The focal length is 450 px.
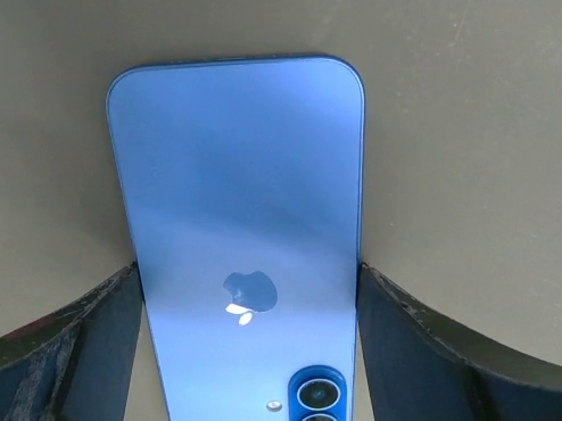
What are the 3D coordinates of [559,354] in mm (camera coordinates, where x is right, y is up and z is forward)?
(105, -54, 170)

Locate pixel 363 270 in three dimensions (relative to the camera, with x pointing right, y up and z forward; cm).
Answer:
(2.6, -1.9, 14.2)

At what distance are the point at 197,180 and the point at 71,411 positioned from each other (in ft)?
0.222

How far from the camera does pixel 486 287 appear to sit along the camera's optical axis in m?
0.157

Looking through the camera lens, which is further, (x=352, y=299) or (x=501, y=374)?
(x=352, y=299)

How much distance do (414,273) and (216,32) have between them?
0.100m

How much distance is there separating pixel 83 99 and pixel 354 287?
3.96 inches

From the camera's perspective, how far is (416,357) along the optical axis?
3.68 inches

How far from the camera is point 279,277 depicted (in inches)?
5.65

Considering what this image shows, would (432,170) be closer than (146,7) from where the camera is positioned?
No

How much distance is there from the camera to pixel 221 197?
5.19 inches

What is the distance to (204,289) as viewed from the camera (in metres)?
0.145

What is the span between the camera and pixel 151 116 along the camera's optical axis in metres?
0.121

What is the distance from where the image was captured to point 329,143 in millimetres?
125

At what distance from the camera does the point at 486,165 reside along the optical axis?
0.452ft

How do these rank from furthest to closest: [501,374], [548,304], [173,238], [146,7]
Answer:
[548,304] → [173,238] → [146,7] → [501,374]

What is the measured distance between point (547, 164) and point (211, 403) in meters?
0.141

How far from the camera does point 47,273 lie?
0.490 feet

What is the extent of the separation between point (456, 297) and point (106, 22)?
5.56 inches

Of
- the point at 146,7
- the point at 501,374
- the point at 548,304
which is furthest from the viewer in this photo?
the point at 548,304

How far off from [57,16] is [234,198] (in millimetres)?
69

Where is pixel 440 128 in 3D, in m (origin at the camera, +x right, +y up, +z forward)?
(0.047, 0.024, 0.133)
